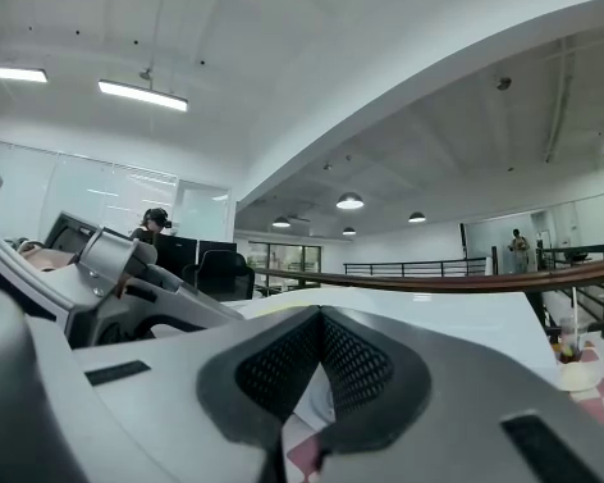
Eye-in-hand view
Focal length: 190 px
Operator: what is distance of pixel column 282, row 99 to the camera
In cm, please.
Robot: Estimated at 237.2 cm.
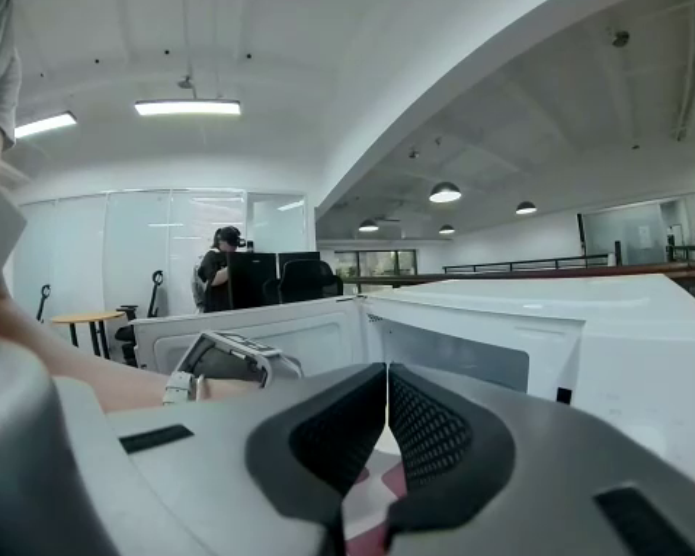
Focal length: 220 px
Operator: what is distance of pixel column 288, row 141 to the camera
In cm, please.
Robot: Estimated at 321.4 cm.
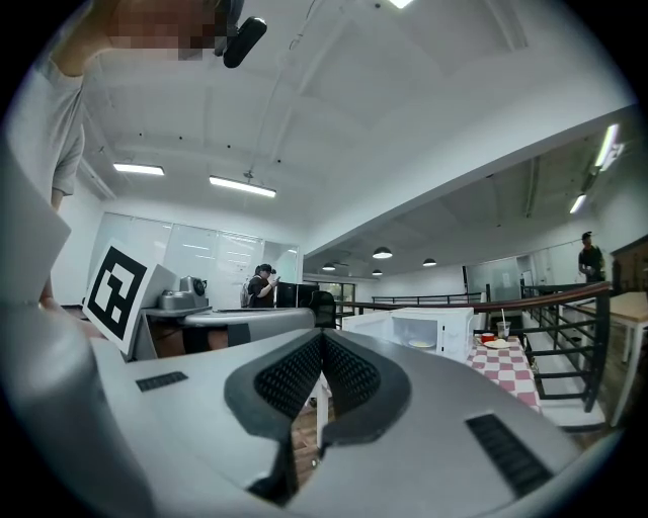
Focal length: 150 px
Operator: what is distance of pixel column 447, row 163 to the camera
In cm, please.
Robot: Estimated at 115.9 cm.
